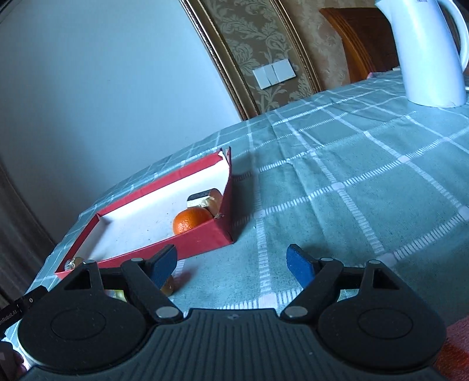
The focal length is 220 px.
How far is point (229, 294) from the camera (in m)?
0.16
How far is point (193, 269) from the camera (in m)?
0.20
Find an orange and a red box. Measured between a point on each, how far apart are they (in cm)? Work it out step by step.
Orange: at (194, 216), depth: about 21.2 cm
Red box: at (114, 237), depth: about 34.4 cm
Offset in the image plane: about 18.0 cm
Depth offset = 34.4 - 21.2 = 13.2 cm
Straight-line distance = sqrt(offset in the image plane^2 + depth offset^2) = sqrt(18.0^2 + 13.2^2) = 22.3 cm
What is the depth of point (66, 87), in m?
0.69
